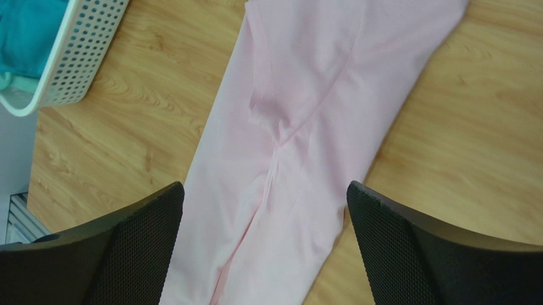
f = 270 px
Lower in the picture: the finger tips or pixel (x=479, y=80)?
The finger tips
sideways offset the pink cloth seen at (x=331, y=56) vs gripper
Right: 66 millimeters
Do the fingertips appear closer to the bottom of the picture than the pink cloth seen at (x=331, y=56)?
Yes
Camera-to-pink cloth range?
About 286 millimeters
